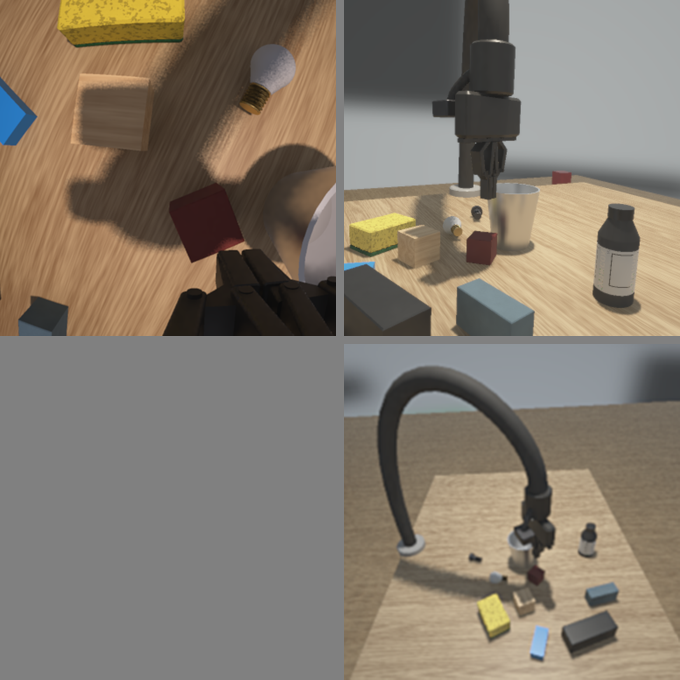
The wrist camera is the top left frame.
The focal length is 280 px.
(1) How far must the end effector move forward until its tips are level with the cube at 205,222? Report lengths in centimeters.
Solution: 5.7 centimeters.
